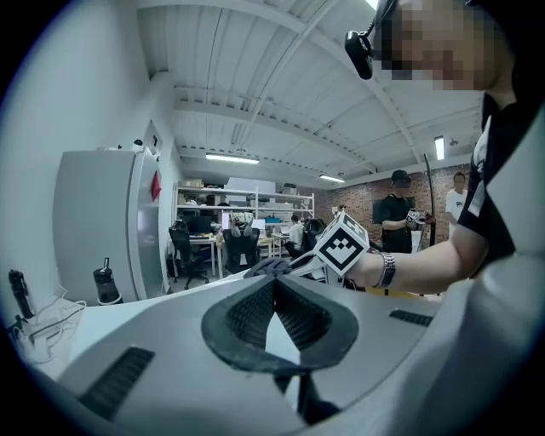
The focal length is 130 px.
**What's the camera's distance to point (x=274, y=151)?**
About 316.2 centimetres from the camera.

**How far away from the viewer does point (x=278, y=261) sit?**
27.7 centimetres.

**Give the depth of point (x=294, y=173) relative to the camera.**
It's 431.2 centimetres away.

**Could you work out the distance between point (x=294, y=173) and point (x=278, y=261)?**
Roughly 435.7 centimetres in a straight line.

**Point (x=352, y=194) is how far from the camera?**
About 442.1 centimetres.

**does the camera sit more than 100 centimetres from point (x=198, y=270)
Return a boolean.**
true

